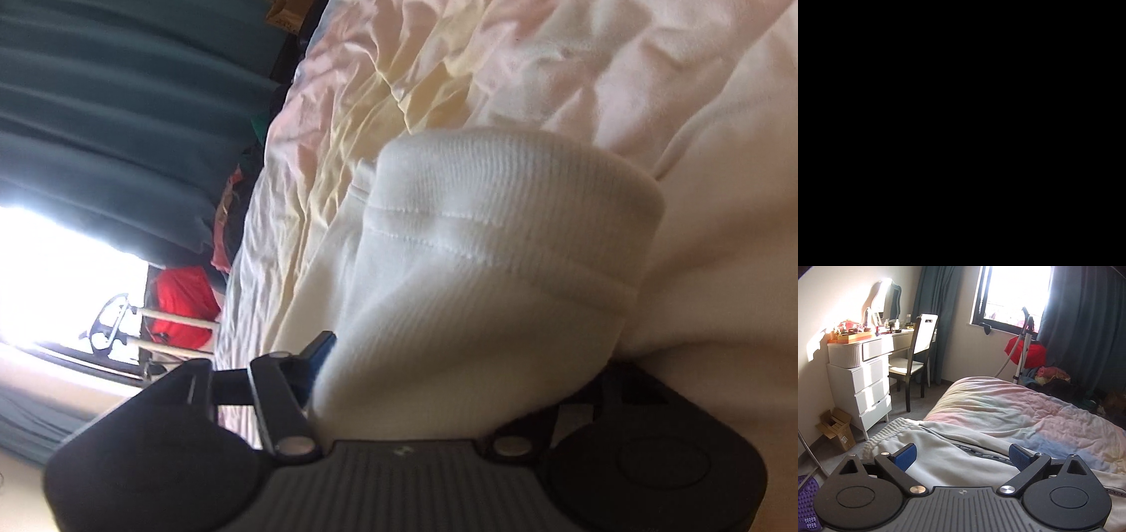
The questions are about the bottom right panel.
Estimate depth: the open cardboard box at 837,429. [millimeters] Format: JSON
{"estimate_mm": 835}

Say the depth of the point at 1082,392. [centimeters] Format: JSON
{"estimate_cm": 115}

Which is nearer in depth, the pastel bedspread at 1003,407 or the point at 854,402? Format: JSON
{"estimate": "pastel bedspread at 1003,407"}

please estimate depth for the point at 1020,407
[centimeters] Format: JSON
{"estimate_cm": 61}

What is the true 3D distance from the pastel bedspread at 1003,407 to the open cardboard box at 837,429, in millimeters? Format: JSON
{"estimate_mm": 1126}

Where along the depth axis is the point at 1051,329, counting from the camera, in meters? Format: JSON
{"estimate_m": 1.28}

